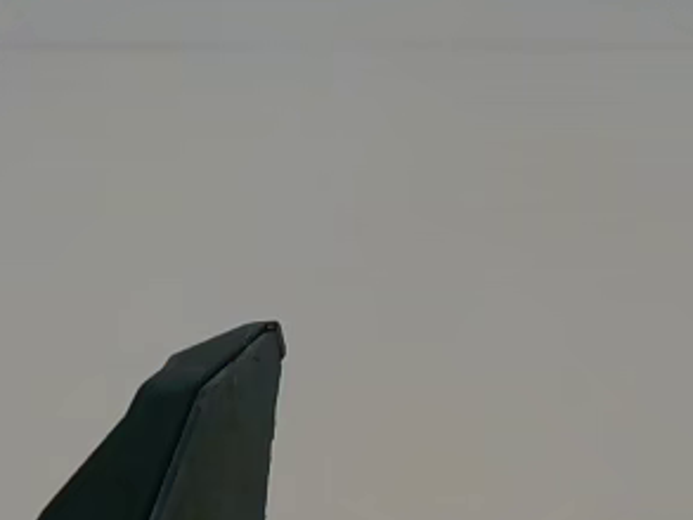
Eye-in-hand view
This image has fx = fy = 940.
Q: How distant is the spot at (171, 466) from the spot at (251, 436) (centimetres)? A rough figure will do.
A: about 2cm
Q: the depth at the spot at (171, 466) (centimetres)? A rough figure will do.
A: about 9cm
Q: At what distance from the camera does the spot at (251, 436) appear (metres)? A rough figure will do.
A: about 0.11m
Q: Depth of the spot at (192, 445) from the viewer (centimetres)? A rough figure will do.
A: about 9cm
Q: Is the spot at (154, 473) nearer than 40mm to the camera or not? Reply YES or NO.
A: NO
